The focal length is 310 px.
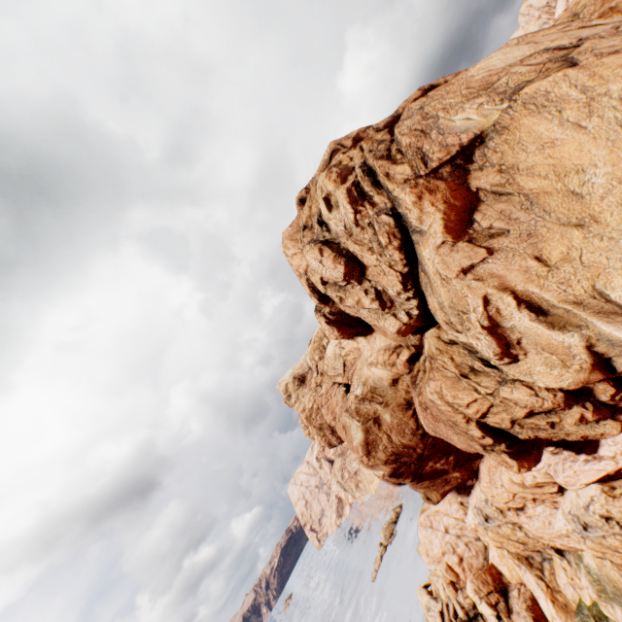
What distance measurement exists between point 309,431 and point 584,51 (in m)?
75.6

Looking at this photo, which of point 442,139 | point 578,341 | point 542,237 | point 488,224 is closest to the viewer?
point 578,341

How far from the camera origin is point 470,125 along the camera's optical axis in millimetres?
16875

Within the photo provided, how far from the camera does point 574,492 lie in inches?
843

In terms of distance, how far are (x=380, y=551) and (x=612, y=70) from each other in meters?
94.1

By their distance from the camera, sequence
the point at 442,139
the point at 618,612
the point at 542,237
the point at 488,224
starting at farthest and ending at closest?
the point at 618,612, the point at 442,139, the point at 488,224, the point at 542,237

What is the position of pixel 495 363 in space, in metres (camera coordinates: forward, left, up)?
(14.84, -8.79, -2.53)

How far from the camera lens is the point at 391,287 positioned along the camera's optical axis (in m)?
18.7

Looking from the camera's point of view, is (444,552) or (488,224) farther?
(444,552)

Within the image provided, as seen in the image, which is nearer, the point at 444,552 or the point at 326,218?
the point at 326,218

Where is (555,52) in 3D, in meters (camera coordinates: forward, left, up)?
(16.50, -12.97, 13.69)

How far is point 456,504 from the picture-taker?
3594cm

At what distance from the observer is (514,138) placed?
15414 millimetres

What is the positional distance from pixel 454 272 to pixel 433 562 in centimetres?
4185

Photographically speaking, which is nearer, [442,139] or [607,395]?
[607,395]

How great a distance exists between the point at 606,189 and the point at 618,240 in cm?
228

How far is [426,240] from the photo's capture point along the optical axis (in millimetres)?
16141

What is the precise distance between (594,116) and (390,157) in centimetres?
922

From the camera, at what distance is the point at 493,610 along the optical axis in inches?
1174

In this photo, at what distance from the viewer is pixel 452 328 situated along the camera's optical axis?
17391 mm

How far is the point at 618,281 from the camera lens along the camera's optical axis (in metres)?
11.1

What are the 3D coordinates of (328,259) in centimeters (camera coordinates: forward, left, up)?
(1934, -112, 317)

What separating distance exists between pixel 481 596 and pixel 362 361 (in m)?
27.2
